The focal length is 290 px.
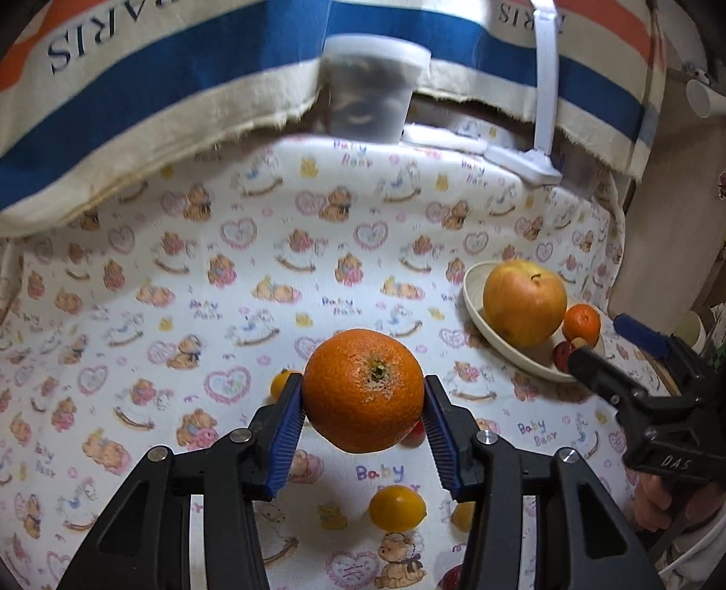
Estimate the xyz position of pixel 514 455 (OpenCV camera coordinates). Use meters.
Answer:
(0.041, 0.043, 0.062)

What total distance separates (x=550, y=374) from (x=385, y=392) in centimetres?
19.4

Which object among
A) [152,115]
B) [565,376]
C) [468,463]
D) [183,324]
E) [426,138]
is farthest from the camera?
[426,138]

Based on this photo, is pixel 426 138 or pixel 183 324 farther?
pixel 426 138

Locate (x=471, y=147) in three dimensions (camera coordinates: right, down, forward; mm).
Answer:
(135, -184, 311)

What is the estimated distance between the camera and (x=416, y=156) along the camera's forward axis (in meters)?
0.253

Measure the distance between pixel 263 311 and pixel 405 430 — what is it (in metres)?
0.195

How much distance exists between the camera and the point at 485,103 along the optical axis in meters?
0.334

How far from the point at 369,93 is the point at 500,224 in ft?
0.703

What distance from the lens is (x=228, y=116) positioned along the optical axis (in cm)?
16.7

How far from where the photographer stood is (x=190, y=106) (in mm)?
149

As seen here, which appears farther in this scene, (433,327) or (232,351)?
(433,327)

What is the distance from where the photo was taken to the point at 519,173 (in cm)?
28.6

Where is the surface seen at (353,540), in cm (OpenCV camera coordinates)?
(-0.5, 13.5, 11.8)

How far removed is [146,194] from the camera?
0.668ft

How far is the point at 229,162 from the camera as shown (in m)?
0.213

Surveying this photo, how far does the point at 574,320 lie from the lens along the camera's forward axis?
27.0 cm

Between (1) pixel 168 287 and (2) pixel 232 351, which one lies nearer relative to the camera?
(2) pixel 232 351

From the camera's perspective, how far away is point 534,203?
31.1 centimetres

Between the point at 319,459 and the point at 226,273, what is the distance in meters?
0.200

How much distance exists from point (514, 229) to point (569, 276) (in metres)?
0.145

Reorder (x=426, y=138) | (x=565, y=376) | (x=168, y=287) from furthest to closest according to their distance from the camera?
(x=426, y=138) → (x=168, y=287) → (x=565, y=376)

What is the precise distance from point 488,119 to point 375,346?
0.414 meters
